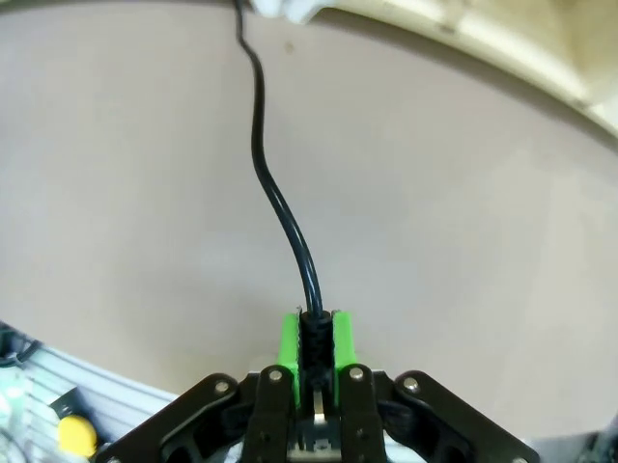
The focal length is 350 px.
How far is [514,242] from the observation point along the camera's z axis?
0.331 metres

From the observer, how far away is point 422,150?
1.087 ft

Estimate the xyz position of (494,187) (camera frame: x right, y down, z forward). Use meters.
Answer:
(0.198, -0.056, 0.336)

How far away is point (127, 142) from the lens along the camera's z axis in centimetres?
29.9

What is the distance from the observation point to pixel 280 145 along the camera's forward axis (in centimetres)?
31.6

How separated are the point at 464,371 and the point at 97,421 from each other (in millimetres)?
482

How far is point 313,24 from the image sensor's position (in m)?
0.337

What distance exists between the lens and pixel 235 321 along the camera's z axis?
29.2cm

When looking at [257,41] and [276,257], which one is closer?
[276,257]

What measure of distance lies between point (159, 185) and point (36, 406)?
421 mm

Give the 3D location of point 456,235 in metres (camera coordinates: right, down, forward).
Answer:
(0.144, -0.004, 0.324)

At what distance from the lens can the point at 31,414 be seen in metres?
0.366

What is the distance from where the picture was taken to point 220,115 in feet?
1.026

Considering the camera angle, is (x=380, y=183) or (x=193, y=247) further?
(x=380, y=183)

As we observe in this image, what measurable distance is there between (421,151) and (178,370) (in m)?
0.311

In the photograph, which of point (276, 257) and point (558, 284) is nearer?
point (276, 257)

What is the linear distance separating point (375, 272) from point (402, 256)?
1.20 inches
